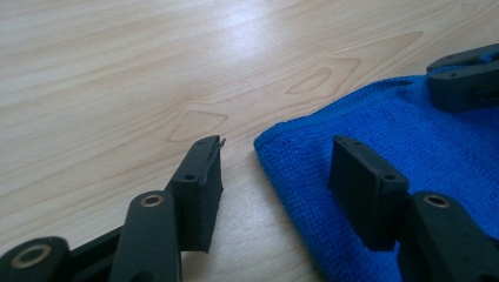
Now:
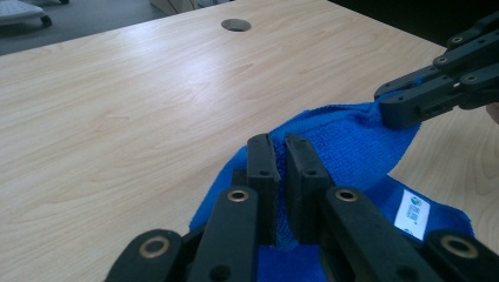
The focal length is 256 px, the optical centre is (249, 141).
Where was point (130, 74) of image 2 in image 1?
[221, 23]
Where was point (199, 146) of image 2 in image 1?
hidden
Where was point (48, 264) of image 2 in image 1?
out of view
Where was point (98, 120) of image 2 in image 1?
[171, 114]
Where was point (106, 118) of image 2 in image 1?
[186, 111]
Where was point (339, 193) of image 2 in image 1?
on the gripper
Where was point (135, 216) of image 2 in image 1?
out of view
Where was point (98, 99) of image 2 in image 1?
[169, 66]
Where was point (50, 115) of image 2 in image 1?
[83, 91]
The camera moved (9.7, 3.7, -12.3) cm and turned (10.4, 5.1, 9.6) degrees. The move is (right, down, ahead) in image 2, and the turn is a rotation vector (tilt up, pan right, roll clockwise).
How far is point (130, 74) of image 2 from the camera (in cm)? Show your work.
Match in image 1: (221, 23)
Lens distortion: small
Without the rotation = (221, 23) rotated by (-10.4, -5.1, -9.6) degrees = (185, 82)
Parallax in x = 185 - 130 = 55 px
Pixels from centre = 185 - 249 = -64 px
Depth = (focal length * move right - pixels from centre * move ahead) / parallax = (256 * 9.7 - (-64) * (-12.3)) / 55 = (2483.2 - 787.2) / 55 = 1696 / 55 = 30.8 cm
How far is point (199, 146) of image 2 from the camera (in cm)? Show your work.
Match in image 1: hidden, so can't triangulate
Depth ≈ 23.6 cm
